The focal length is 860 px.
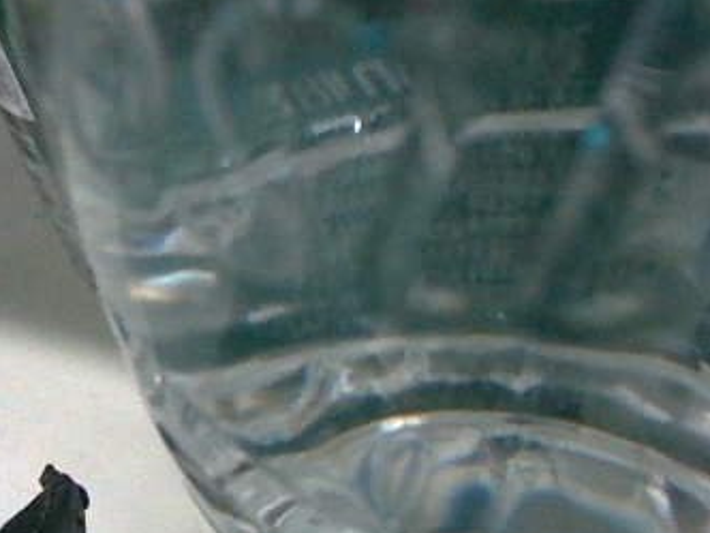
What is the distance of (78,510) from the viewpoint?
9.7 cm

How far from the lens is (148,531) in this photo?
7.90 inches

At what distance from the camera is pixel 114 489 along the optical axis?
0.688 feet

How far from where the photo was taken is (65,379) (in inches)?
9.22

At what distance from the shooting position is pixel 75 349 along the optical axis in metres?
0.241

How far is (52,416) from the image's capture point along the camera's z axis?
0.743ft

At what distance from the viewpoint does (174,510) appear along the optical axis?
20.4 cm
